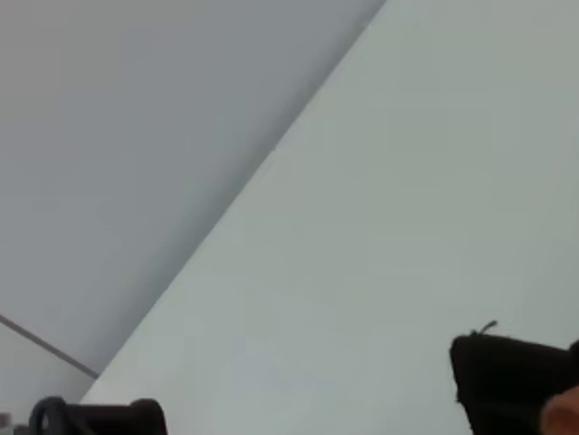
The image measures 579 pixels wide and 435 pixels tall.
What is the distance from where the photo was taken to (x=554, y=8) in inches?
25.30

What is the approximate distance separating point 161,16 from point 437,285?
274 millimetres

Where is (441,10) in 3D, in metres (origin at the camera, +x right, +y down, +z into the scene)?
(0.095, -0.130, 0.731)

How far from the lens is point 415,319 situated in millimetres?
571

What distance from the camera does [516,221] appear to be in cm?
56.0

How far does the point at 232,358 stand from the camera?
66.9 cm

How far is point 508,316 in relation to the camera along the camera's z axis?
525 mm

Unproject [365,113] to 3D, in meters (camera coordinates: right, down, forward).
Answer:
(0.047, -0.065, 0.724)

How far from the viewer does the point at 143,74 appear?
0.744 meters

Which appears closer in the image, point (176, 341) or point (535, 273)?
point (535, 273)

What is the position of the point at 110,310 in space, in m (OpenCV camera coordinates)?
(-0.117, 0.061, 0.779)

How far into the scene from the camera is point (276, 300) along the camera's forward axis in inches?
26.43

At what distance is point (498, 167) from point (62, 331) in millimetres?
322

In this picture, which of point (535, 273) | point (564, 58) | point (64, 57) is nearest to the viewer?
point (535, 273)

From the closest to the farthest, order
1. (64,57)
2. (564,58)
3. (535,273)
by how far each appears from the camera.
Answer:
(535,273), (564,58), (64,57)

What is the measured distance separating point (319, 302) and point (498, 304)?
0.435 feet

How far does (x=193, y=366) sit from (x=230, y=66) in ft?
0.661

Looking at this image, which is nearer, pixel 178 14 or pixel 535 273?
pixel 535 273

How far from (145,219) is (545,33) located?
0.289 meters

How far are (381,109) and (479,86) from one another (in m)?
0.079

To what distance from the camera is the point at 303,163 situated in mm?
743

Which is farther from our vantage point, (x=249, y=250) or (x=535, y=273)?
(x=249, y=250)

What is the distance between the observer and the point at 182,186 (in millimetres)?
778
